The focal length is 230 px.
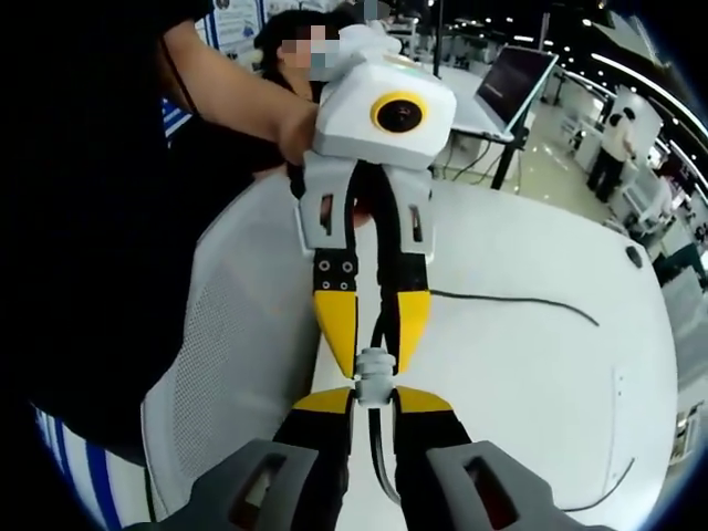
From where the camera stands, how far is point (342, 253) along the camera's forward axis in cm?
12.1

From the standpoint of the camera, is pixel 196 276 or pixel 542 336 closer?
pixel 196 276

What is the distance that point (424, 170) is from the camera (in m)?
0.146

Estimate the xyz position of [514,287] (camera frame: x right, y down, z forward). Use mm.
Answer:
(261, 20, 346)

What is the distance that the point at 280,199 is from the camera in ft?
0.952

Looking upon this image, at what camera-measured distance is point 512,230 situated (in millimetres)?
416

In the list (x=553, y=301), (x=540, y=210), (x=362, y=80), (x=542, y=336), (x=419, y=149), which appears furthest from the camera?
(x=540, y=210)

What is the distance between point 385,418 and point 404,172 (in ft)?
0.883

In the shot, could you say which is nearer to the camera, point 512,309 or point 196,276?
point 196,276

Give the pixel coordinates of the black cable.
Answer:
(382, 310)

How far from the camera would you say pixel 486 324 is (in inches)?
12.36

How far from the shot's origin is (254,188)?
25.7 centimetres

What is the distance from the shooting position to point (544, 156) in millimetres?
2203

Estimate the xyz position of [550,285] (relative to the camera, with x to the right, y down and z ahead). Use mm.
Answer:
(356, 20, 345)

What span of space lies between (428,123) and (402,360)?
12.9cm

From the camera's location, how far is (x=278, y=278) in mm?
299

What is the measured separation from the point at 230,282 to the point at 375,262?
22.1 cm

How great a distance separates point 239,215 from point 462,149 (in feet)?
7.826
